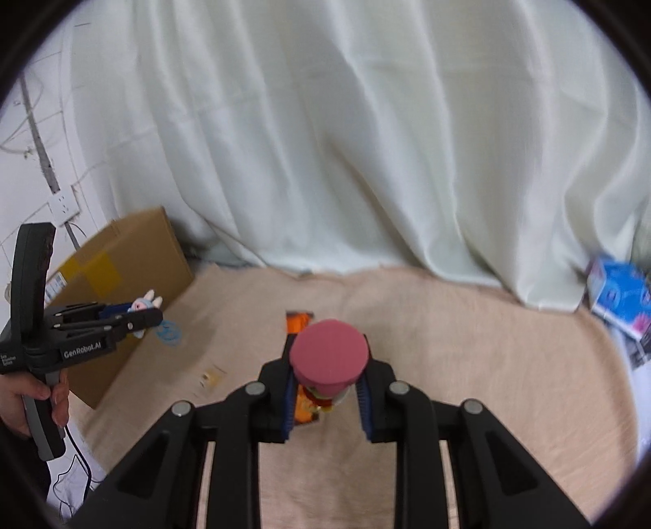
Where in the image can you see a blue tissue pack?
[620,295]

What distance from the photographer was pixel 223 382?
25.0cm

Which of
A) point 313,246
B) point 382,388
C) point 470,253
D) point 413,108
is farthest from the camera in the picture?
point 313,246

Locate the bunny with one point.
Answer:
(143, 303)

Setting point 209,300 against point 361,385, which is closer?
point 361,385

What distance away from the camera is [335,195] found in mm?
354

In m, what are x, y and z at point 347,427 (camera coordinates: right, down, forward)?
(0.020, 0.138, 0.194)

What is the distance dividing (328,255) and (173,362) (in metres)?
0.29

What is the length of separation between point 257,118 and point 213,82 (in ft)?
0.32

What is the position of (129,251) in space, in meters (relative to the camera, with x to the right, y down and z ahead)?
(-0.304, -0.036, 0.297)

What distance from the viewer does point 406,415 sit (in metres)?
0.06

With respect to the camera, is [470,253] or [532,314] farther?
[470,253]

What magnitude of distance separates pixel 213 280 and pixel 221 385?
0.752 feet

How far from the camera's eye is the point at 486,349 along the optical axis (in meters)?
0.23

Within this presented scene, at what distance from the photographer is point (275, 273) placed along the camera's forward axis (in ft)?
1.36

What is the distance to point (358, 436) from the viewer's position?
0.607 ft

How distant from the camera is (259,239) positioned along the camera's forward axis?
424 millimetres

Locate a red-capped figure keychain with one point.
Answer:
(328, 354)

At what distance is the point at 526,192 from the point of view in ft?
0.65

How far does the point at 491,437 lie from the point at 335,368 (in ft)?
0.20
